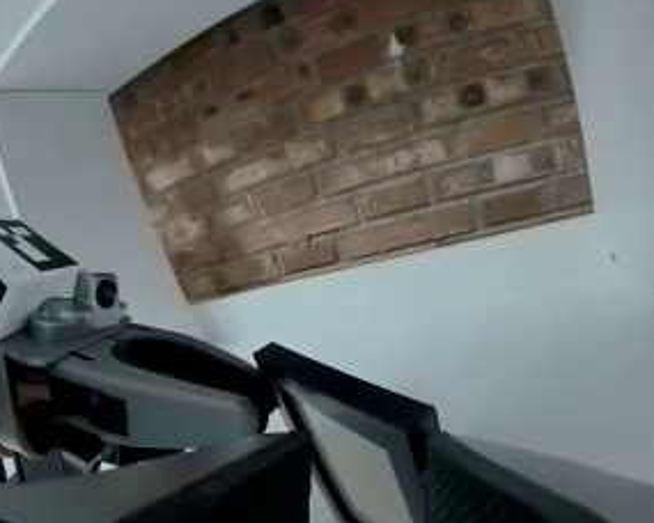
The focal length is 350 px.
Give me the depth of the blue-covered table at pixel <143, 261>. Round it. blue-covered table not visible
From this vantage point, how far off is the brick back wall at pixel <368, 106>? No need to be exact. 524 mm
